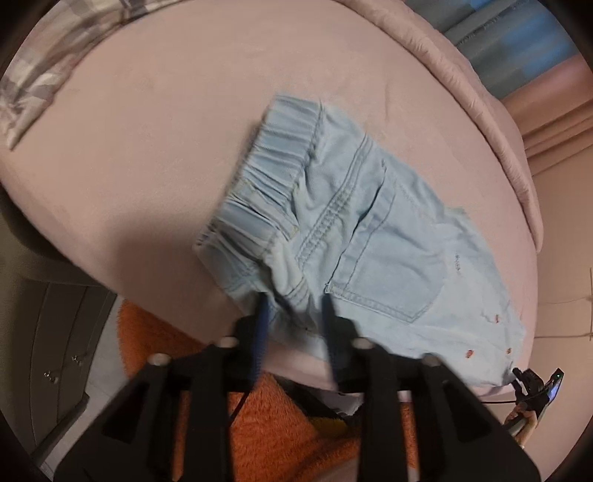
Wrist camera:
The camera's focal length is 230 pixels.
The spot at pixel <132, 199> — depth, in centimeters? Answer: 12.0 centimeters
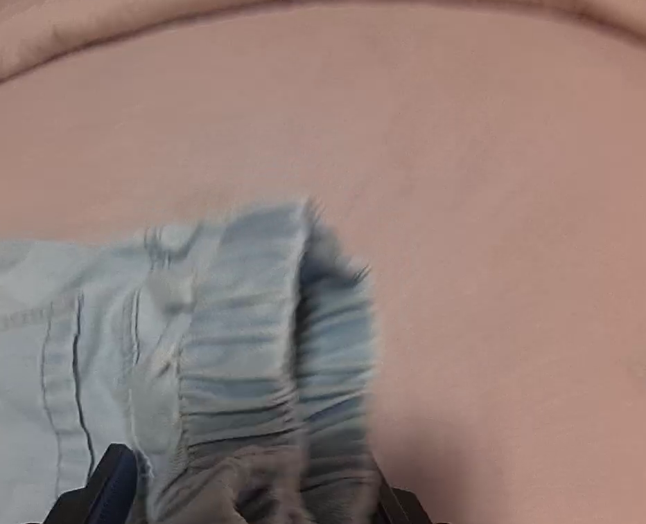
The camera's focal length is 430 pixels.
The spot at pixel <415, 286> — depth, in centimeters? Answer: 19.9 centimeters
